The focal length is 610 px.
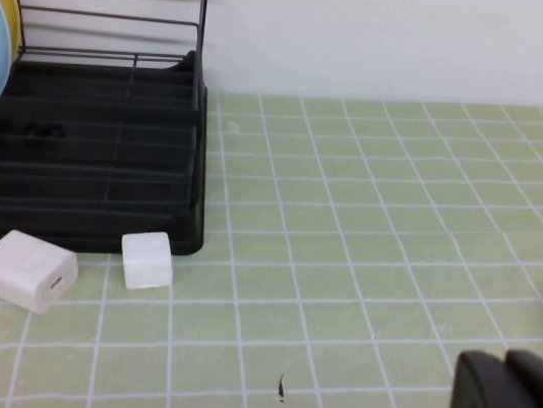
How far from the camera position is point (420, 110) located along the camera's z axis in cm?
73.9

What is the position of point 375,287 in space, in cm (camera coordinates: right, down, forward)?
(8.3, 6.7, 49.2)

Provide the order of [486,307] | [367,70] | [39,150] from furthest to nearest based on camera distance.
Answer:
[367,70] → [39,150] → [486,307]

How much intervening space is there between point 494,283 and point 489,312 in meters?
0.037

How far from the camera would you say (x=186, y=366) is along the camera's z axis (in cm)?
40.8

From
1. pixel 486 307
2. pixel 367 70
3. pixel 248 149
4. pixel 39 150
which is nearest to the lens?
pixel 486 307

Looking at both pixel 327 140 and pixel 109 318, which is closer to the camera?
pixel 109 318

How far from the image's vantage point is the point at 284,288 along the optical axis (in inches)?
18.81

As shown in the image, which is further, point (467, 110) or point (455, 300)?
point (467, 110)

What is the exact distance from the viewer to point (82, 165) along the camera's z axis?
0.548 metres

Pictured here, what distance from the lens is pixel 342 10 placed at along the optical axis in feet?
2.264

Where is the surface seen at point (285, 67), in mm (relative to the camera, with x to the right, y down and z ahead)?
(16, -157, 722)

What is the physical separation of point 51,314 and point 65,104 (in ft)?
0.481

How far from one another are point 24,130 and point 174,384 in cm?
30.2

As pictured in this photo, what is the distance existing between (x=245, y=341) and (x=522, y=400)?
34.8cm

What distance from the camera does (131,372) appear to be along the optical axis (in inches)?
15.72

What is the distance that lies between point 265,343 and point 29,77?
41.6cm

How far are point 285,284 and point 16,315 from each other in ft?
0.646

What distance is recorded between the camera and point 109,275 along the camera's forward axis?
0.464 metres

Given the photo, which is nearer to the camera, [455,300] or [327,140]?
[455,300]

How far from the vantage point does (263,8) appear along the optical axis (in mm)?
680

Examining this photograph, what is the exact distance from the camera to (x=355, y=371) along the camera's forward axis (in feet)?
1.391

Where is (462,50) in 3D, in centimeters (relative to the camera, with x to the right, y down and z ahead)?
(22.0, -17.7, 73.2)
